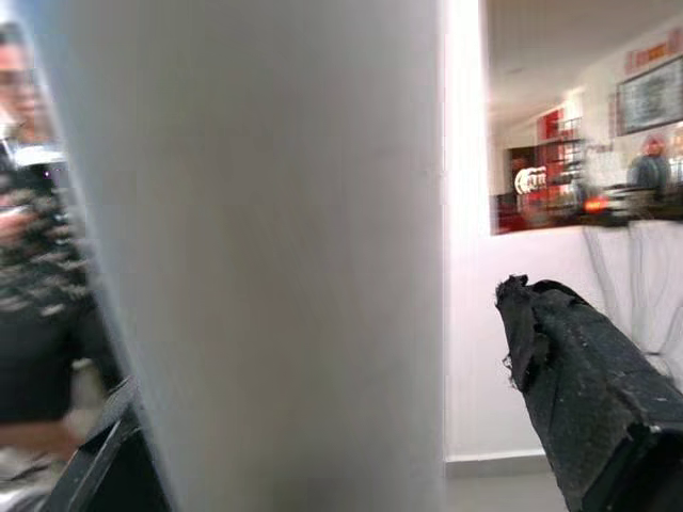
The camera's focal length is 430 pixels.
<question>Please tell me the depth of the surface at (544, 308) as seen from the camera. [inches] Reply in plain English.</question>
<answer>Relative to the camera, the surface at (544, 308) sits at a depth of 3.3in.</answer>
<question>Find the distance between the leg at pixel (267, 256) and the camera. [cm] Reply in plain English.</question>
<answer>Relative to the camera, the leg at pixel (267, 256) sits at a depth of 4.8cm.</answer>
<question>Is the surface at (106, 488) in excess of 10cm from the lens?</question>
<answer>no</answer>
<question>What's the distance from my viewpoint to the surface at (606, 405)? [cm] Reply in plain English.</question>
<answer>From the viewpoint of this photo, the surface at (606, 405) is 6.3cm away.</answer>
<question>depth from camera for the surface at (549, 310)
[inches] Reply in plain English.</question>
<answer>Looking through the camera, the surface at (549, 310) is about 3.2in away.</answer>
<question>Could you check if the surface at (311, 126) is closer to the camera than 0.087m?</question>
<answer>yes</answer>
